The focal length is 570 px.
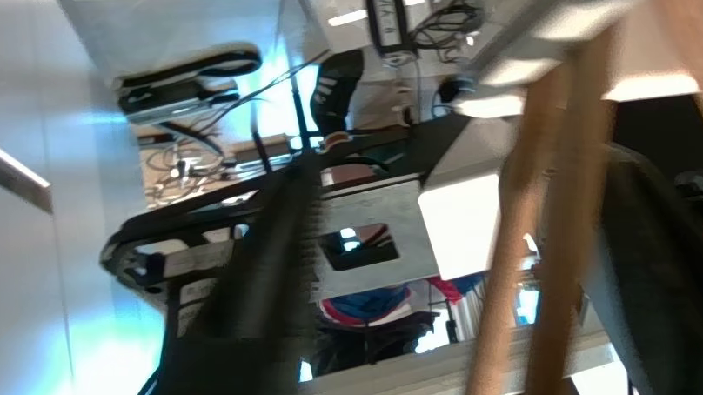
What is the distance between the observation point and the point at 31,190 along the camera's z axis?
614 mm

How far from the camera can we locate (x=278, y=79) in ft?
4.112

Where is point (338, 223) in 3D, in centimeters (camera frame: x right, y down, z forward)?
(-0.8, 1.7, 38.0)

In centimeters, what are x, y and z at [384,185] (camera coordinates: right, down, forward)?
(2.1, -0.7, 34.8)

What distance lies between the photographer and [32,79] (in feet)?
2.303

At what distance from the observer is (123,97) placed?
120.7cm

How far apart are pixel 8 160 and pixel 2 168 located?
0.066 feet

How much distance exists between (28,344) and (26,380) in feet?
0.113

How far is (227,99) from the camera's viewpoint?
1.290 metres

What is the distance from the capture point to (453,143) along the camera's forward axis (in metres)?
0.350

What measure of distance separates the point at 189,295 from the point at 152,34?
2.540 feet

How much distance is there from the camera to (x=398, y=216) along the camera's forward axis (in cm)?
37.0

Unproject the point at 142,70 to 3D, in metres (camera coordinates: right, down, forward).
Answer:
(-0.401, -0.245, 1.134)

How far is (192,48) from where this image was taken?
1094 mm

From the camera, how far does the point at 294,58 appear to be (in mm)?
1195

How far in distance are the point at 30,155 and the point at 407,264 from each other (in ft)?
1.479
